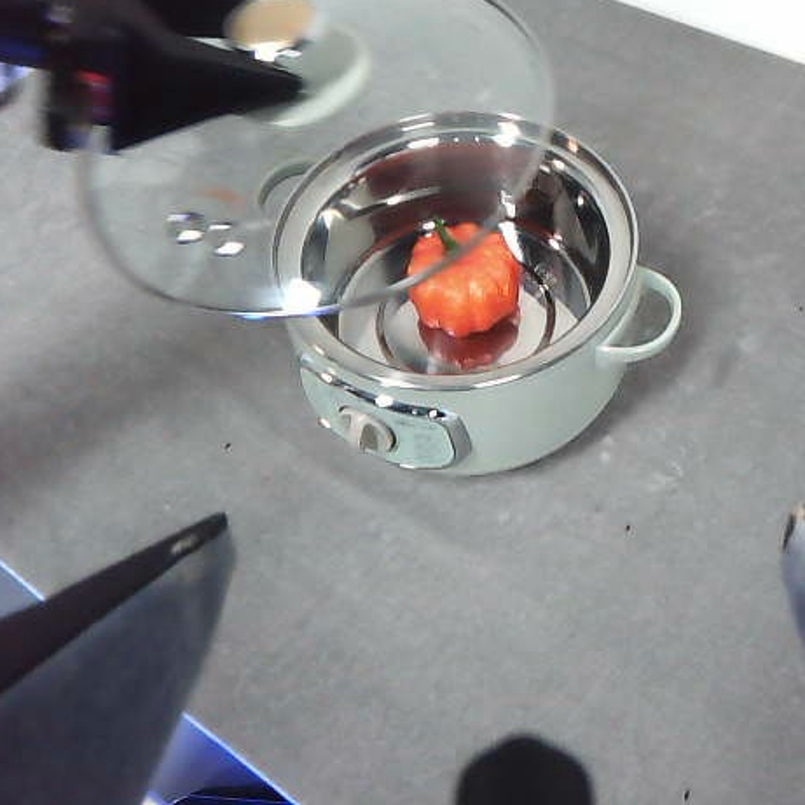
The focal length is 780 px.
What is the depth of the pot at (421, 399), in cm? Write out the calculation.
True size ≈ 23.9 cm
Edges: (301, 376), (630, 203)
Size in the image = √((630 - 301)² + (376 - 203)²) = 372 px
Distance from the camera = focal length · true size / size in the image = 780 · 23.9 / 372 = 50.1 cm
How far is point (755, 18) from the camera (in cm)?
78.7
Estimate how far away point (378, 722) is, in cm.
48.2
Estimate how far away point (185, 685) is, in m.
0.11
